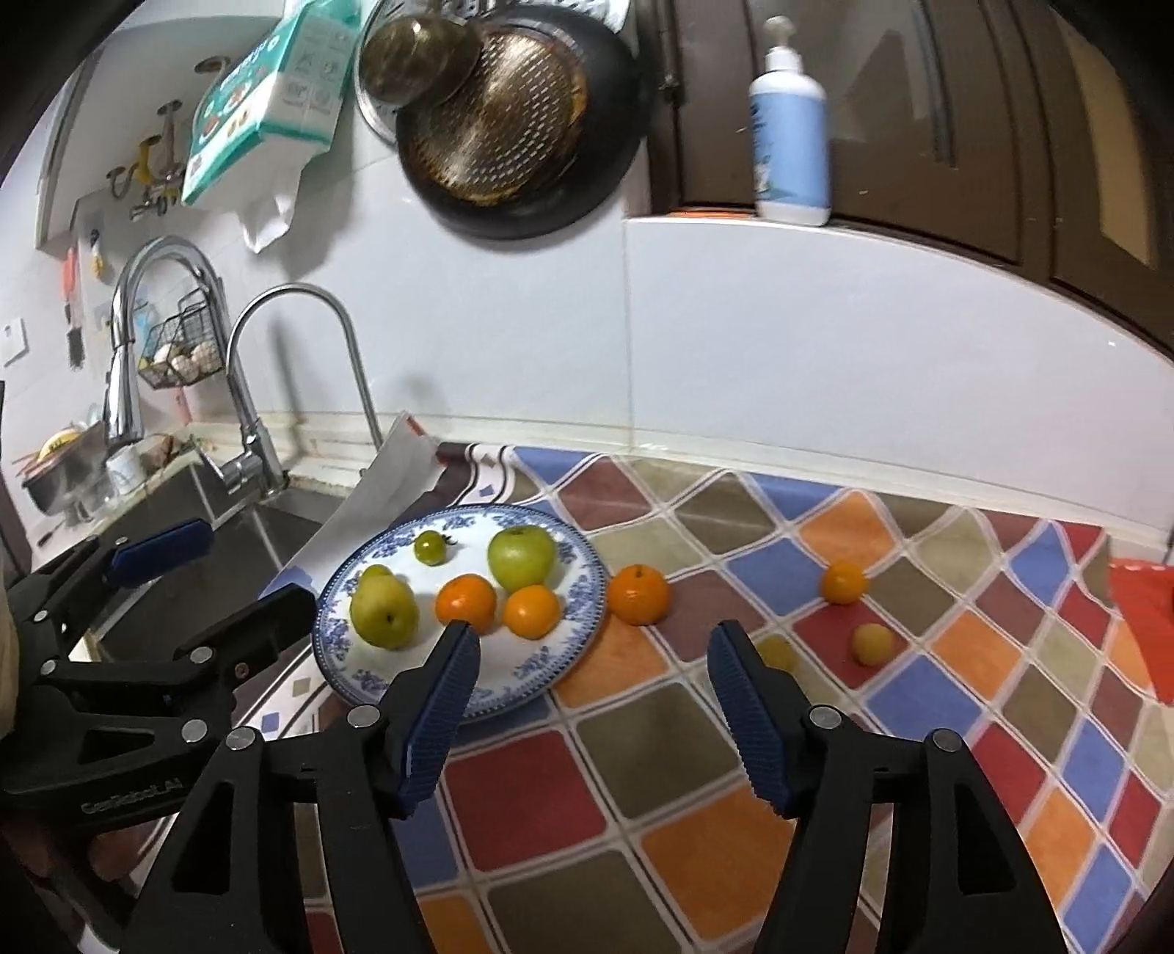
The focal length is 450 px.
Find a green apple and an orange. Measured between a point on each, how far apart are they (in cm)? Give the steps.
Green apple: pixel (519, 551), depth ≈ 30.0 cm
Orange: pixel (467, 597), depth ≈ 27.5 cm
Difference in the image plane ≈ 4.1 cm
Depth difference = 30.0 - 27.5 = 2.5 cm
Distance = √(difference in the image plane² + depth difference²) = √(4.1² + 2.5²) = 4.8 cm
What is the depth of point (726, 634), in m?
0.107
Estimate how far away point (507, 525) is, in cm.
38.4
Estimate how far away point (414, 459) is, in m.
0.432
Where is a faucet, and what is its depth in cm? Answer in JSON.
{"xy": [258, 461], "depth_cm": 48.8}
